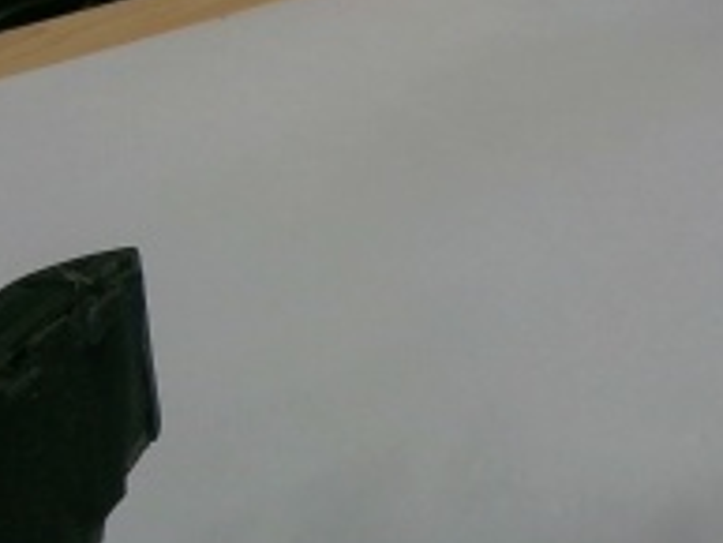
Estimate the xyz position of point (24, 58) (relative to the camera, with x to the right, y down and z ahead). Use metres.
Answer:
(-0.164, -0.106, 0.425)

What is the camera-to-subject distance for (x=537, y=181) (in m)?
0.27

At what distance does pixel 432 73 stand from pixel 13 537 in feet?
0.94

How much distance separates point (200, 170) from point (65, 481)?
236mm

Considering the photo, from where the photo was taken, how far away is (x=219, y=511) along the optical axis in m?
0.20

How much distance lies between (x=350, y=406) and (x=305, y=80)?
0.17m

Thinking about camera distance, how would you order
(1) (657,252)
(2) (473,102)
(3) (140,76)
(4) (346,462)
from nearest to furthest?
(4) (346,462)
(1) (657,252)
(2) (473,102)
(3) (140,76)

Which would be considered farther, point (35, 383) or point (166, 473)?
point (166, 473)

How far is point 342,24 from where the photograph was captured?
0.37 meters

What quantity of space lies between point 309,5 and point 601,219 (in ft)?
0.66

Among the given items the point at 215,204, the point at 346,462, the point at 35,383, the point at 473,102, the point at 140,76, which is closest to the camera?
the point at 35,383

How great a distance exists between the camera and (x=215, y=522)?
0.20m

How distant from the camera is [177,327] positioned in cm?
25.0

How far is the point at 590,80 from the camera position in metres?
0.31

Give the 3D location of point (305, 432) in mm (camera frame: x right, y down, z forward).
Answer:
(-14, 42, 216)

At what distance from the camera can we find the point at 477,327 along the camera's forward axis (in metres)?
0.23

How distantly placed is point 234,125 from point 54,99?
3.41 inches

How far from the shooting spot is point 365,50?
35.2 centimetres

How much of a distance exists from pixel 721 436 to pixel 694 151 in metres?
0.12

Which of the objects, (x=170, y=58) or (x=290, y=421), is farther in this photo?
(x=170, y=58)

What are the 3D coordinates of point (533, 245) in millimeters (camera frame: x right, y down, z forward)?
(54, -8, 251)

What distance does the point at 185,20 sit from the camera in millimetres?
434
